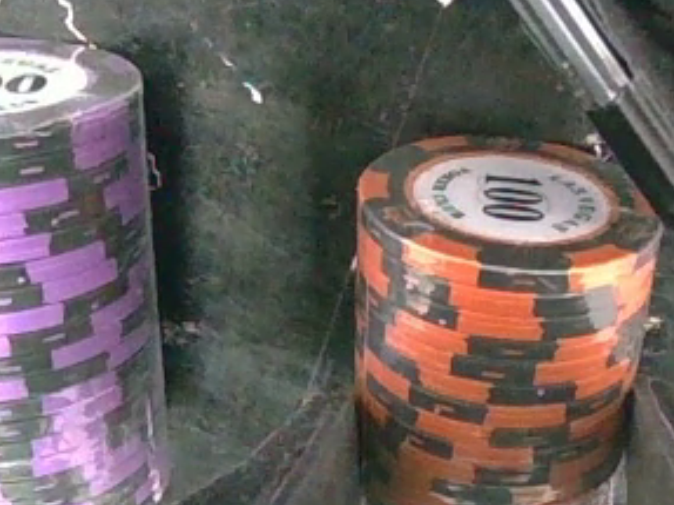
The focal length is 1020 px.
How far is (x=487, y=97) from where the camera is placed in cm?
14.7

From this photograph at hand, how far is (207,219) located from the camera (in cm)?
16.6

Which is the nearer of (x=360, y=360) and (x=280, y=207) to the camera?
(x=360, y=360)

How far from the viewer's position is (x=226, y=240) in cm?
16.7

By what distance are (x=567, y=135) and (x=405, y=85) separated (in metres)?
0.025

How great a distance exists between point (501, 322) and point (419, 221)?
0.61 inches

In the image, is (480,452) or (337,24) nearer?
(480,452)

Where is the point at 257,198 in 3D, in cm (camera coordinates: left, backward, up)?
(1.2, -16.2, 0.8)

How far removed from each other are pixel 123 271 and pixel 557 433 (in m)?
0.061

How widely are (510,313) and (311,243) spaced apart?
0.056 meters

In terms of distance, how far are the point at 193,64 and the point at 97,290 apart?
0.037 m

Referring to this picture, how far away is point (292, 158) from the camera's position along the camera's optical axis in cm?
15.8

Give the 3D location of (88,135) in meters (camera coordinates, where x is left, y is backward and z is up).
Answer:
(0.029, -0.130, 0.014)

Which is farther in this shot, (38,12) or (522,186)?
(38,12)

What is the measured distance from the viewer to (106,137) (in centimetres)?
13.3

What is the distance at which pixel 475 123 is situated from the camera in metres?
0.149

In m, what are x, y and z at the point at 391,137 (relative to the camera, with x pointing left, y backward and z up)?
(-0.008, -0.153, 0.017)

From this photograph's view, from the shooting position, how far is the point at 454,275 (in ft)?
0.374

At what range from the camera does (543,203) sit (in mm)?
125

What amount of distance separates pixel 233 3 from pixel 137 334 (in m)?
0.048

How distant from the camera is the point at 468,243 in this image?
4.57 inches
